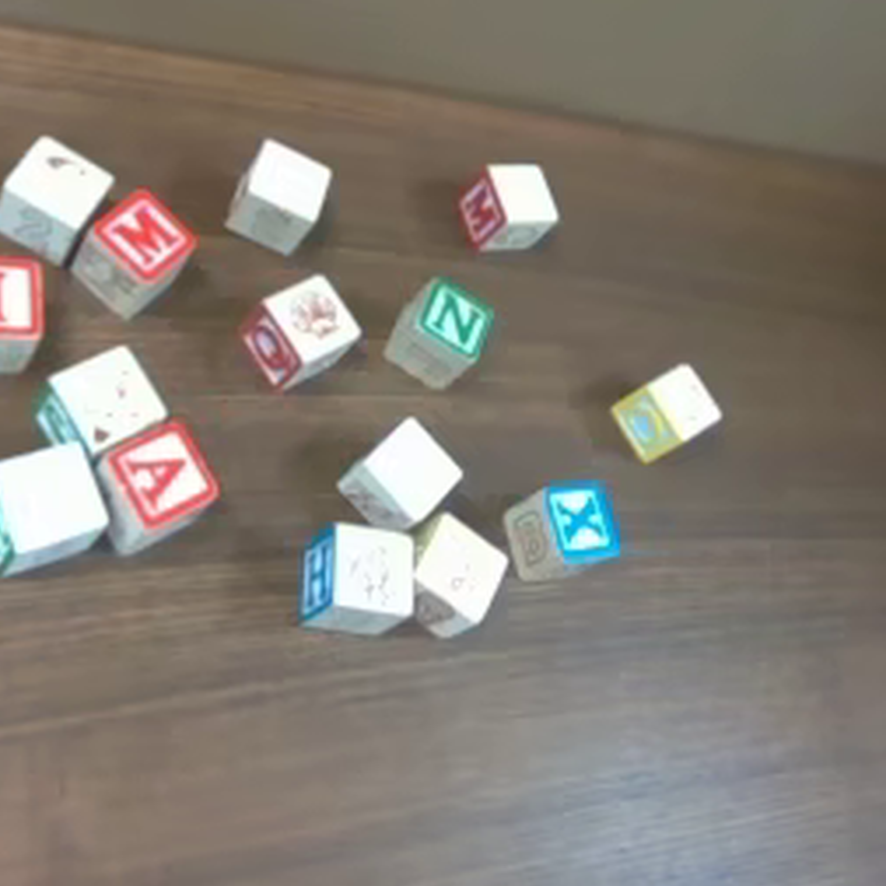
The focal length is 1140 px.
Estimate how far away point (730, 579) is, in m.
0.51
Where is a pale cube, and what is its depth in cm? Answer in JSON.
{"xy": [40, 509], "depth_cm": 35.6}
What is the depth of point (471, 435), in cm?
48.4
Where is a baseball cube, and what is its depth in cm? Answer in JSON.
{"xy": [57, 183], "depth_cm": 41.5}
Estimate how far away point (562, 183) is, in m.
0.59
